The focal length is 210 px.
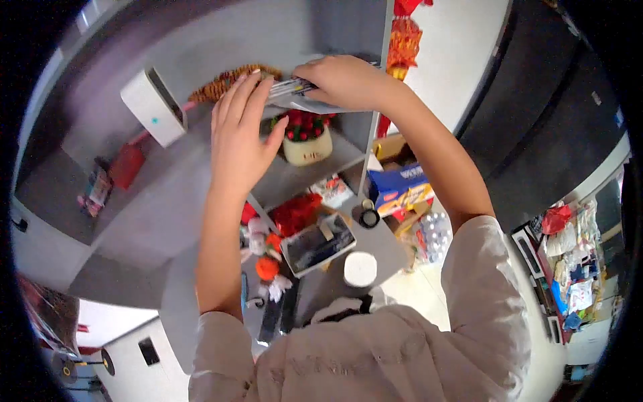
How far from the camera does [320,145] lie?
47.1 centimetres

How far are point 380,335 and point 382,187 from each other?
63.1 cm

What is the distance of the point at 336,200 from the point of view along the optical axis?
70.5 cm

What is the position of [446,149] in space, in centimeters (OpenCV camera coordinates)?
(13.7, -6.7, 19.3)

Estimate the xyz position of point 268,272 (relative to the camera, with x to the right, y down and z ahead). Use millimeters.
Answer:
(-174, 196, 612)

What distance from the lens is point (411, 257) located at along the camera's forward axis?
129.5 centimetres

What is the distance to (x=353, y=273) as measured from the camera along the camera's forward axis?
507 millimetres

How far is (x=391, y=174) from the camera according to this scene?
30.80 inches

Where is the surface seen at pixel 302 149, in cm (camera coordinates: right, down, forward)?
(-4.8, -13.9, 45.7)

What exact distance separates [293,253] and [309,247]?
4.4 centimetres

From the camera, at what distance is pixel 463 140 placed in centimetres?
141.0

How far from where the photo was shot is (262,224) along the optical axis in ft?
2.111

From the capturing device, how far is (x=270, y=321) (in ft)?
1.838

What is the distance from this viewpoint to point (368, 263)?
1.679 ft
